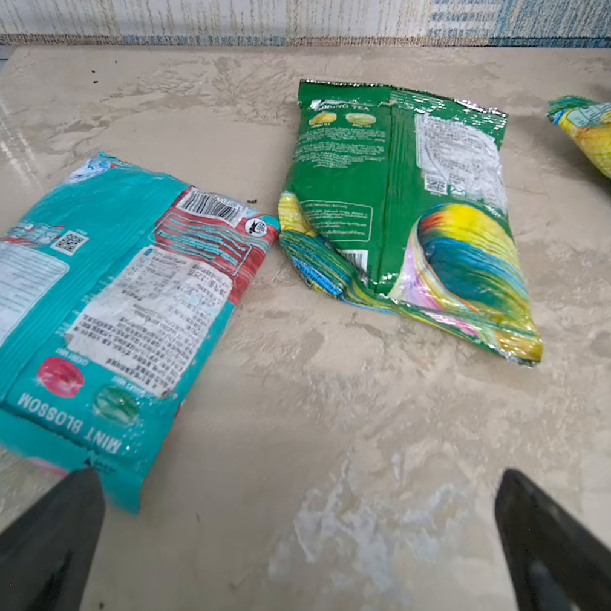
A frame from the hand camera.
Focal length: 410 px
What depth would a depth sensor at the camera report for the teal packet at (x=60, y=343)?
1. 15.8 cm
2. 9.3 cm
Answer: 1
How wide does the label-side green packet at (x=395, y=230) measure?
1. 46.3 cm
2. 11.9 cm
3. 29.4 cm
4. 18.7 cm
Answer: 2
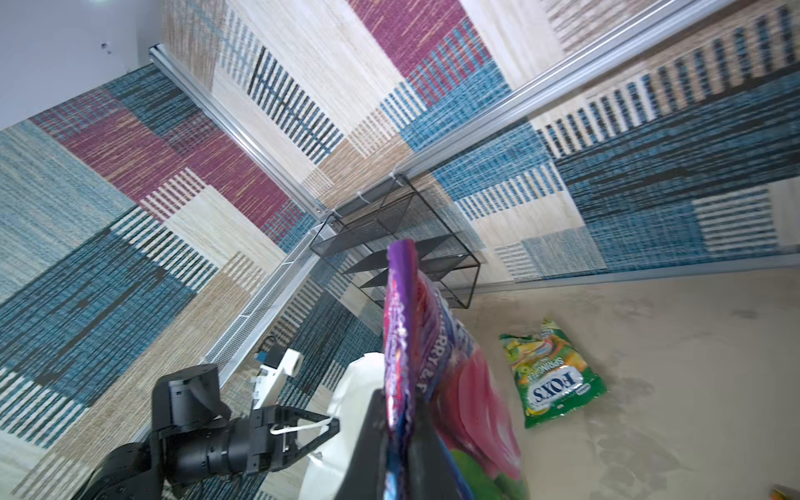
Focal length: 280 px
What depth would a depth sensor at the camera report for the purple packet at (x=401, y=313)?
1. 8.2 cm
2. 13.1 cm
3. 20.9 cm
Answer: 1
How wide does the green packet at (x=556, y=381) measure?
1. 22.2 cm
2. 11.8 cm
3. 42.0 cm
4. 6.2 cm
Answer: 2
